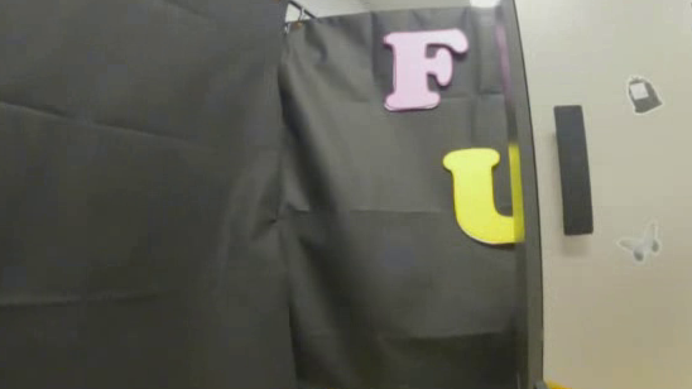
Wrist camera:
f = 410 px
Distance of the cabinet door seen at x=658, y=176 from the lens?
0.41m
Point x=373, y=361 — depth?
1.38m
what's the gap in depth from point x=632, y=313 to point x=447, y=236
1.02m
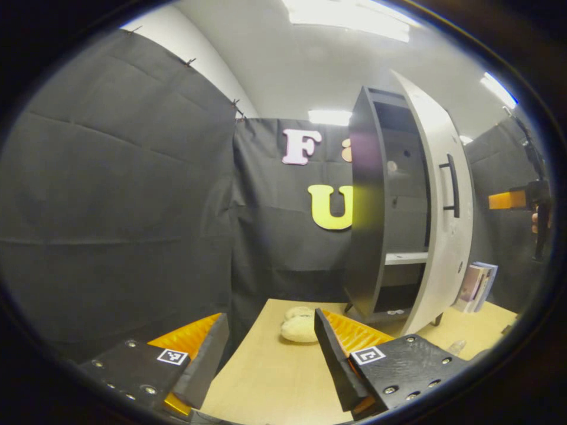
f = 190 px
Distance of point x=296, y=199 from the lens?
1.35m
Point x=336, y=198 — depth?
1.37m
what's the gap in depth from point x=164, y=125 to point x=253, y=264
0.44m
